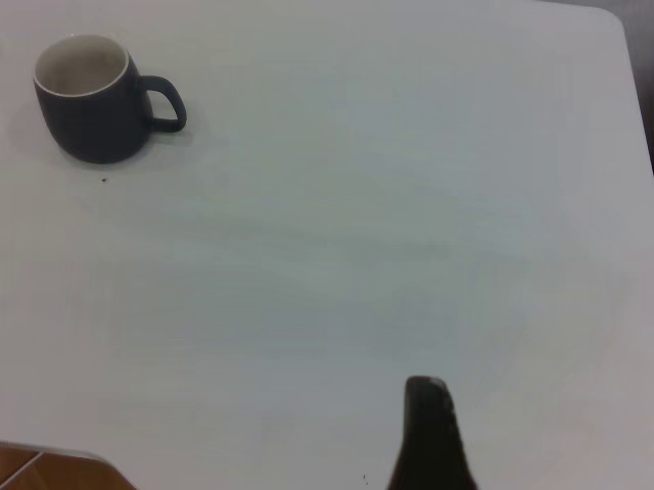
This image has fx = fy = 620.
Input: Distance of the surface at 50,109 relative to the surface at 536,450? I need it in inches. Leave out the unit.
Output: 18.6
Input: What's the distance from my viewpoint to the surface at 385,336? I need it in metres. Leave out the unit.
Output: 0.501
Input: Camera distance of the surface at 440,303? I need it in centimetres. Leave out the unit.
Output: 51.7
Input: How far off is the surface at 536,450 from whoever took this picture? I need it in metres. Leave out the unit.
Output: 0.456
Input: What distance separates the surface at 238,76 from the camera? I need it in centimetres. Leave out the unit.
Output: 65.1
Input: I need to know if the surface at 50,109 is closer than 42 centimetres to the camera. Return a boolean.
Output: False
